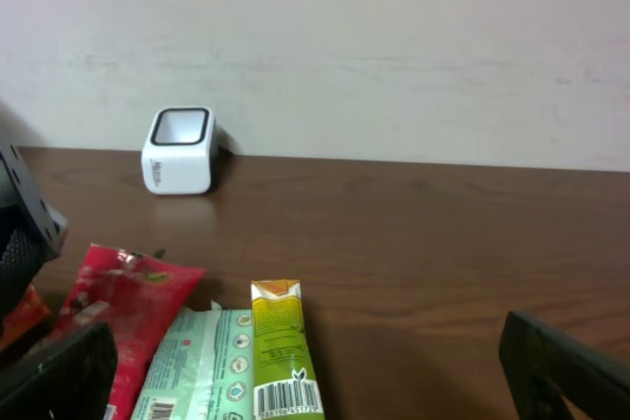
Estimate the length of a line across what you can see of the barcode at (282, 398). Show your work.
Physical size ≈ 3.4 cm
Endpoints: (254, 402), (318, 394)
Apparent size = √((318 − 254)² + (402 − 394)²) = 64 px
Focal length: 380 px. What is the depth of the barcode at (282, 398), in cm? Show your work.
Distance from the camera = focal length × physical size / apparent size = 380 × 3.4 / 64 = 20.2 cm
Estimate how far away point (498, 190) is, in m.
0.517
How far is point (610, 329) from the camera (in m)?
0.312
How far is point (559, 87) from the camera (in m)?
0.521
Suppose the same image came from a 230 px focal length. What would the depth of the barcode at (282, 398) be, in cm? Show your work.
Distance from the camera = focal length × physical size / apparent size = 230 × 3.4 / 64 = 12.2 cm
